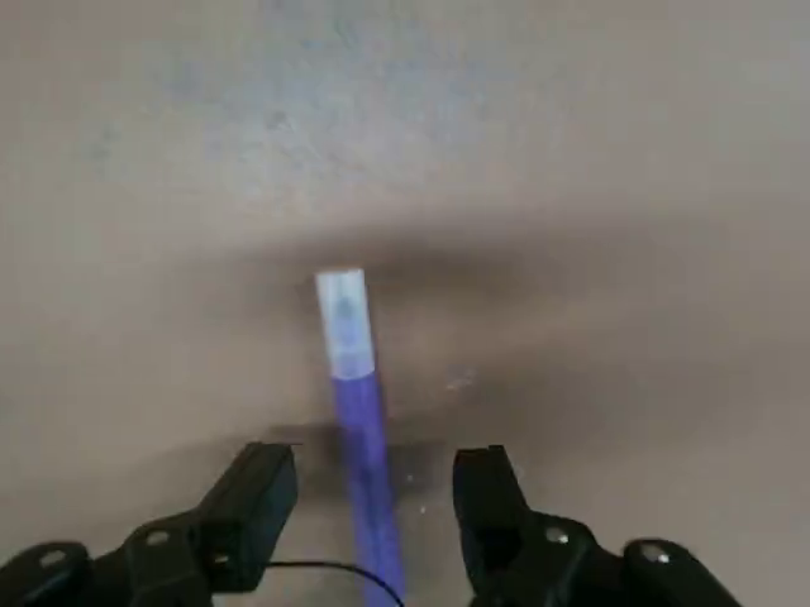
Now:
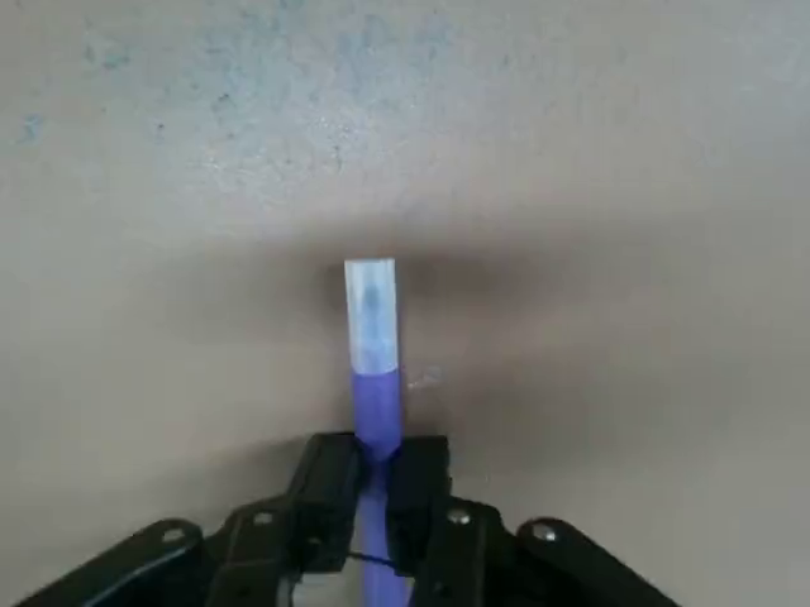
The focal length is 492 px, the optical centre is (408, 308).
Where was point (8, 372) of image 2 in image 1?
[75, 369]
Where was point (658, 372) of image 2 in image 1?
[677, 378]
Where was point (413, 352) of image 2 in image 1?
[450, 356]
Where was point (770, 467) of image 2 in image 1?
[779, 468]
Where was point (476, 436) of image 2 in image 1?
[506, 435]
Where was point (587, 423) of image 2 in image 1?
[610, 424]
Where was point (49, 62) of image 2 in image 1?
[124, 85]
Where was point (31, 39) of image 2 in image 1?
[108, 65]
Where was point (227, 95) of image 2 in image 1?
[285, 116]
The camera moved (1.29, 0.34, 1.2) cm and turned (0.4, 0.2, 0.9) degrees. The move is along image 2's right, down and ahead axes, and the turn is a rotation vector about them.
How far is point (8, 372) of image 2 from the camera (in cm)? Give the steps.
Match in image 1: (75, 369)
Lens distortion: small
Without the rotation = (75, 369) rotated by (-0.4, -0.2, -0.9) degrees = (73, 378)
Shift in x = 73 − 8 = 65 px
Pixels from centre = 73 − 408 = -335 px
Depth = (focal length × move right − pixels from centre × move ahead) / shift = (492 × 1.29 − (-335) × 1.2) / 65 = (634.68 − (-402)) / 65 = 1036.68 / 65 = 15.9 cm
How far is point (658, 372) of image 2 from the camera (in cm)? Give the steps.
Match in image 1: (677, 378)
Lens distortion: small
Without the rotation = (677, 378) rotated by (-0.4, -0.2, -0.9) degrees = (676, 377)
Shift in x = 676 − 658 = 18 px
Pixels from centre = 676 − 408 = 268 px
Depth = (focal length × move right − pixels from centre × move ahead) / shift = (492 × 1.29 − 268 × 1.2) / 18 = (634.68 − 321.6) / 18 = 313.08 / 18 = 17.4 cm
